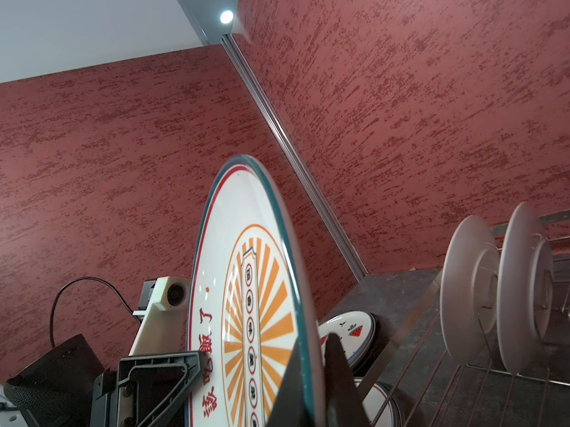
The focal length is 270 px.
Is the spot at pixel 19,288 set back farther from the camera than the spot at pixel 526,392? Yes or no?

yes

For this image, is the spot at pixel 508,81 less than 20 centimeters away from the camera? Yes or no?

no

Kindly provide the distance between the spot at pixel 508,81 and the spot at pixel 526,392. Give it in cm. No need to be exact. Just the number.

42

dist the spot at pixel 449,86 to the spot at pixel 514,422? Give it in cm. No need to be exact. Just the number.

48

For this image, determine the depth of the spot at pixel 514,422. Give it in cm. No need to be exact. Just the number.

28

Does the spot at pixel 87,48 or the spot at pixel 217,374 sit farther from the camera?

spot at pixel 87,48

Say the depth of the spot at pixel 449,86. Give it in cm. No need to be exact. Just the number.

47

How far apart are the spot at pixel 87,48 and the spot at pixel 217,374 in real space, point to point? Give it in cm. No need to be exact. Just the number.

99

